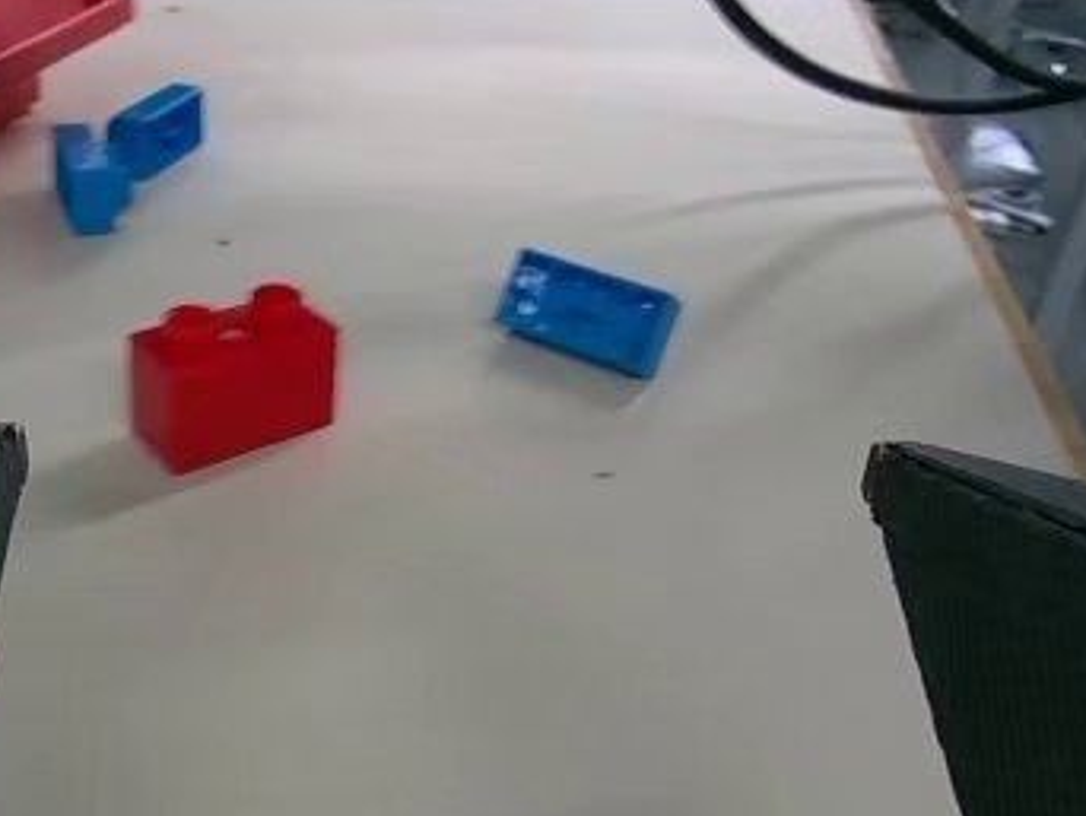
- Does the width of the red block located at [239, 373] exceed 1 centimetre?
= Yes.
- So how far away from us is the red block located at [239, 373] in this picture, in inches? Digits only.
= 8.1
